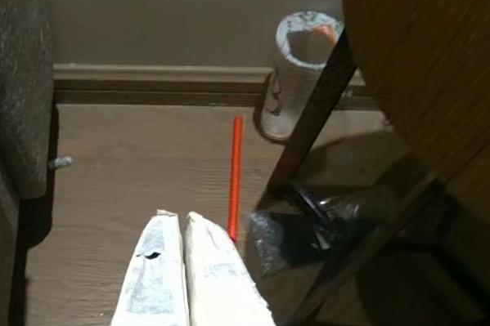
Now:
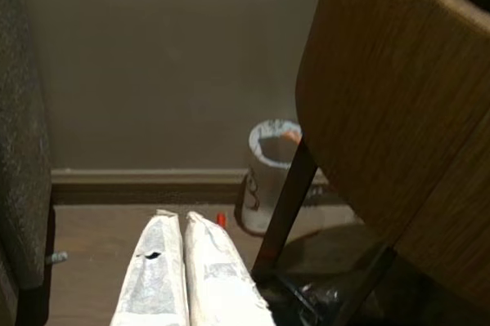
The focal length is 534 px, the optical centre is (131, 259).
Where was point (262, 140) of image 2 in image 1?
[291, 35]
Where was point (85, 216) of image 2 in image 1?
[91, 117]
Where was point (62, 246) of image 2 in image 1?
[66, 149]
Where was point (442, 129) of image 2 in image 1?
out of view
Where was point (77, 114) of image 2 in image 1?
[82, 0]
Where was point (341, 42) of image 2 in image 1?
out of view
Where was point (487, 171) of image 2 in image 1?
out of view
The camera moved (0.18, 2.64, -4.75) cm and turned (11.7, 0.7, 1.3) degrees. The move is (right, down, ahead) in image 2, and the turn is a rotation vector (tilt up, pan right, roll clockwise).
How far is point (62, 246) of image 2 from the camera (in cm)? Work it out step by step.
Match in image 1: (66, 149)
Lens distortion: small
Without the rotation = (66, 149) rotated by (-11.7, -0.7, -1.3) degrees = (60, 261)
Disparity in y = 261 - 246 = 15 px
Pixels from centre = 261 - 259 = 2 px
Depth = (focal length * move down - pixels from centre * move ahead) / disparity = (534 * 2.64 - 2 * (-4.75)) / 15 = (1409.76 - (-9.5)) / 15 = 1419.26 / 15 = 94.6 cm
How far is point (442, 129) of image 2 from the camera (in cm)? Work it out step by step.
Match in image 1: out of view, so can't triangulate
Depth by eye ≈ 30.0 cm
